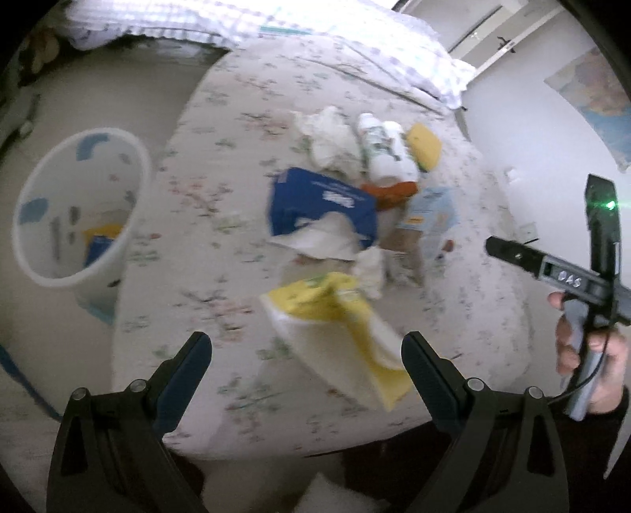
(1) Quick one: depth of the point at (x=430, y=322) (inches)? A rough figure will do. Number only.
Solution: 10
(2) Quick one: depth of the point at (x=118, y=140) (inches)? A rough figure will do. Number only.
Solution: 7
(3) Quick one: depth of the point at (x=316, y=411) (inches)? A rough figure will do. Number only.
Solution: 7
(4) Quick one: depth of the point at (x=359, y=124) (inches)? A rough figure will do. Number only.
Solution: 11
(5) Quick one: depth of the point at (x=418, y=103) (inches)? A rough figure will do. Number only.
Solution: 15
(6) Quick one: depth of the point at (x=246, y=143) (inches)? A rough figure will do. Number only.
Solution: 9
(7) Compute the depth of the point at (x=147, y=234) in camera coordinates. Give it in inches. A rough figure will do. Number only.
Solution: 6
